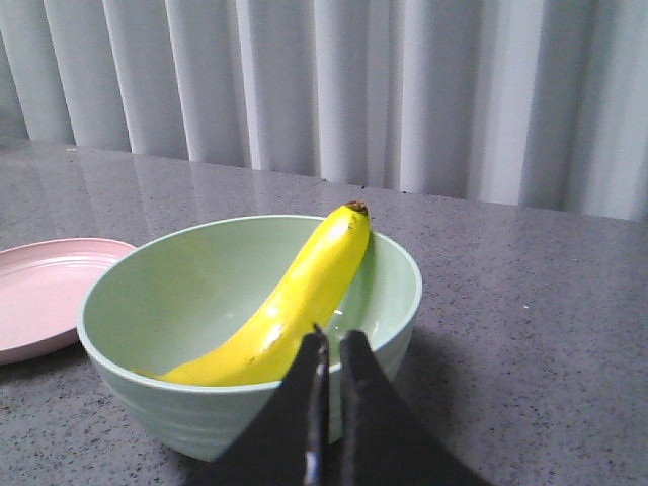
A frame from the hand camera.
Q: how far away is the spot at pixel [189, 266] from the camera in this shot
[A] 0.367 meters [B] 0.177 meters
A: A
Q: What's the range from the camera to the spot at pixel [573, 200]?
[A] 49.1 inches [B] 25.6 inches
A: B
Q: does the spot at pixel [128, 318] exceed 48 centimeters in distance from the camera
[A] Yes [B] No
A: B
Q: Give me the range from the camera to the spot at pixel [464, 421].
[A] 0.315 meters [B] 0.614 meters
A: A
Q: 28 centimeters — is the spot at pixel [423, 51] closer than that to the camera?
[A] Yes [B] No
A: B
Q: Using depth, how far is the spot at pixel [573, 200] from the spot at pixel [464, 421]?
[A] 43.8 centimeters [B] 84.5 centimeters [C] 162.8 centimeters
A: A
